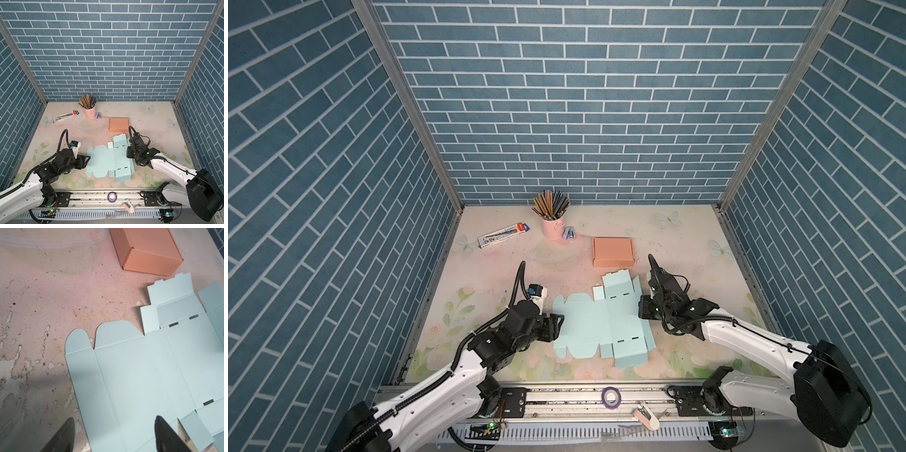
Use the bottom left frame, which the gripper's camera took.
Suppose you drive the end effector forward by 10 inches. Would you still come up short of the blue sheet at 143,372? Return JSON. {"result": false}
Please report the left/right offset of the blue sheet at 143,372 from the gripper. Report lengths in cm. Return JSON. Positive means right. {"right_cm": 5.2}
